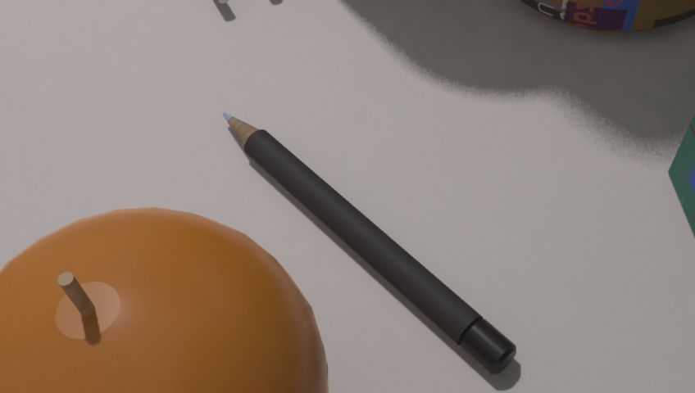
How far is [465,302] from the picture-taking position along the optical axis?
0.191 metres

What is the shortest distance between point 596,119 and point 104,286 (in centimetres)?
16.8

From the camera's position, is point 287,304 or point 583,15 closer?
point 287,304

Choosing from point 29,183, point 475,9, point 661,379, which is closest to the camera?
point 661,379

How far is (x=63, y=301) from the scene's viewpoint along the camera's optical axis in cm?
12.6

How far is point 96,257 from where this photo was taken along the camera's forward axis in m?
0.132

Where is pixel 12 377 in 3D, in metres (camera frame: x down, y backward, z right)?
(0.029, -0.120, -0.054)

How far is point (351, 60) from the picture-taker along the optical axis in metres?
0.259

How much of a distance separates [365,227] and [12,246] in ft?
0.346

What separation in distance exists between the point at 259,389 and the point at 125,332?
0.024 meters

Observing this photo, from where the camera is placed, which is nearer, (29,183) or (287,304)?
(287,304)

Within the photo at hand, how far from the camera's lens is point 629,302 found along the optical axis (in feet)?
0.644

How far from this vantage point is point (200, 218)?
15.0 cm

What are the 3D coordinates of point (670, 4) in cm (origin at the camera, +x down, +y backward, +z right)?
(-6.3, -24.4, 10.7)

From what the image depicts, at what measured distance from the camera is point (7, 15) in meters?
0.286

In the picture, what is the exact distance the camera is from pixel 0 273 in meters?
0.140

